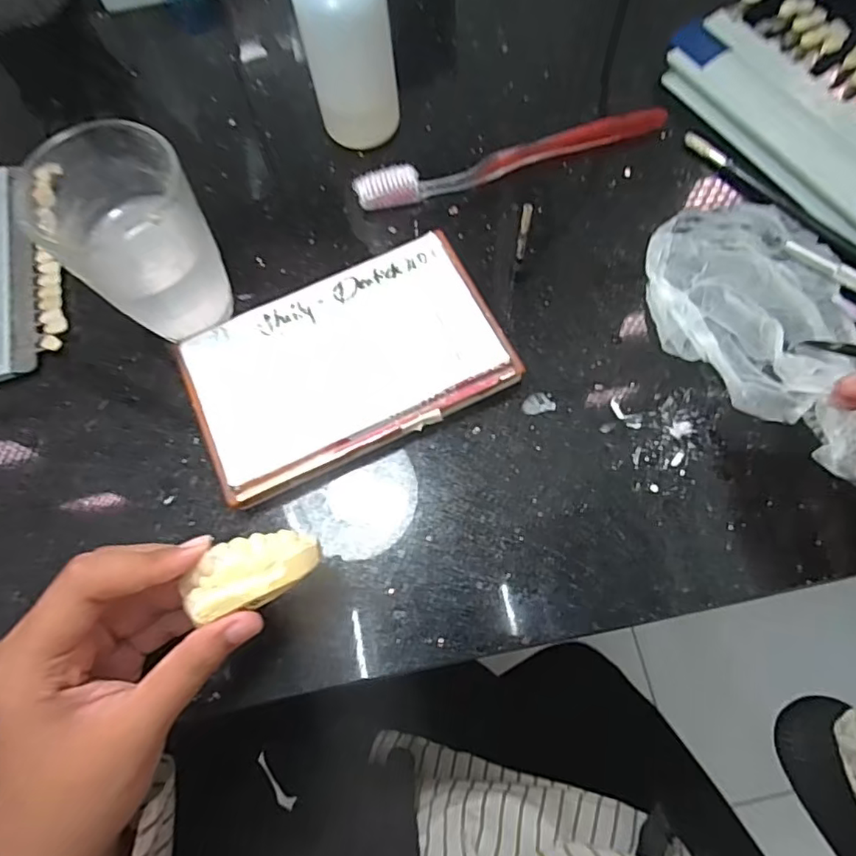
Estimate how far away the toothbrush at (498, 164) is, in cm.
34.1
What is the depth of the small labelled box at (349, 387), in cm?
28.9
